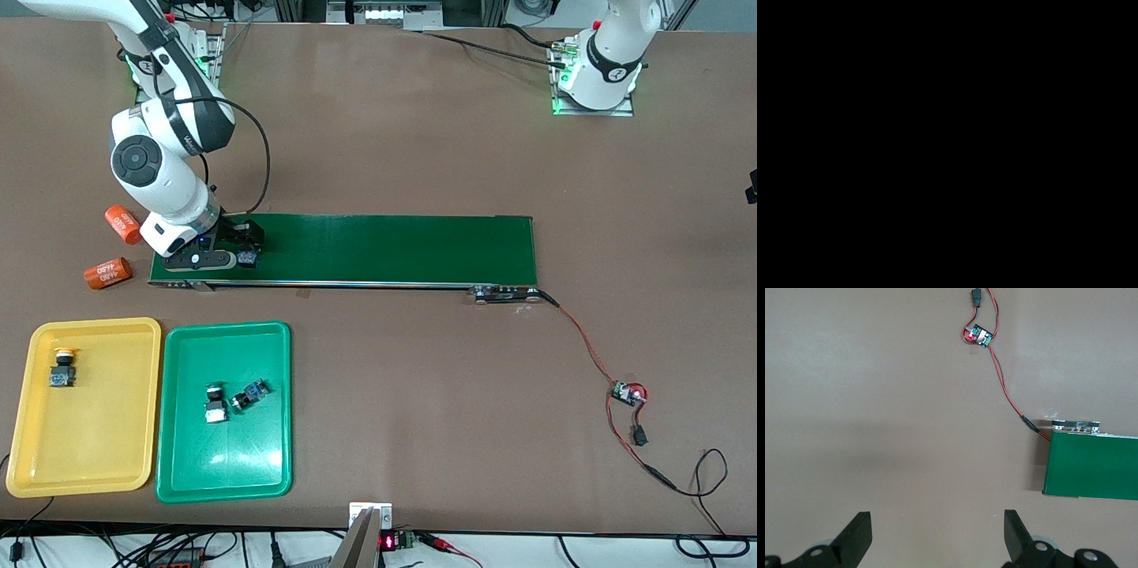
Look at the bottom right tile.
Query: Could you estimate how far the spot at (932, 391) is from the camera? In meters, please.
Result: 0.56 m
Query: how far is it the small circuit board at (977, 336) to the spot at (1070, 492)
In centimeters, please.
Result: 42 cm
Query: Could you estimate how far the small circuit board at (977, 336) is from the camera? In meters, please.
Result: 0.52 m
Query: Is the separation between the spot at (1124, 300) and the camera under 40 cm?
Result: No
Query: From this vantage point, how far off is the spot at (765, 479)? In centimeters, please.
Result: 60 cm
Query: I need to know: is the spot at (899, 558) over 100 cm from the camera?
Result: No
